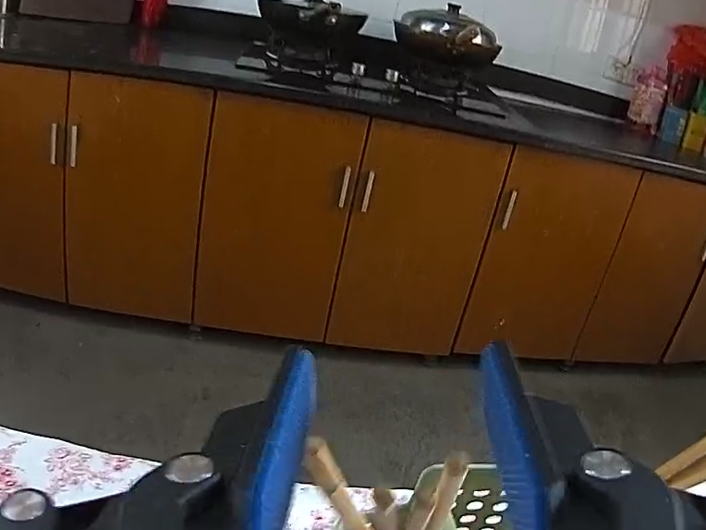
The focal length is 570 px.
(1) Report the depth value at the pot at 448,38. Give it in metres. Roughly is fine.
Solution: The z-distance from the camera to the pot at 448,38 is 1.45 metres.
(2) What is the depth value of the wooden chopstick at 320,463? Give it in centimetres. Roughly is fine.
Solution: The range from the camera to the wooden chopstick at 320,463 is 17 centimetres.
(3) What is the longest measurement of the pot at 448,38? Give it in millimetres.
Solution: From one end to the other, the pot at 448,38 is roughly 301 millimetres.
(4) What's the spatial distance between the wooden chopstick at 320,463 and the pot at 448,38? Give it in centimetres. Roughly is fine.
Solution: The pot at 448,38 lies at a distance from the wooden chopstick at 320,463 of about 140 centimetres.
